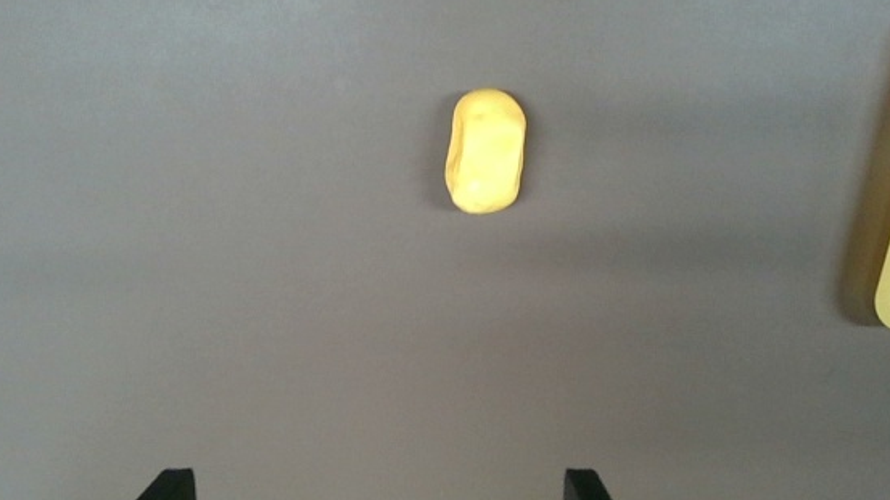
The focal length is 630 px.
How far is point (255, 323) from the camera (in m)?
0.56
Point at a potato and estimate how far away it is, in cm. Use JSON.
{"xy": [488, 150], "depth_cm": 45.5}
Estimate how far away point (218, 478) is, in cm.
61.8
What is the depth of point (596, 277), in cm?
52.5
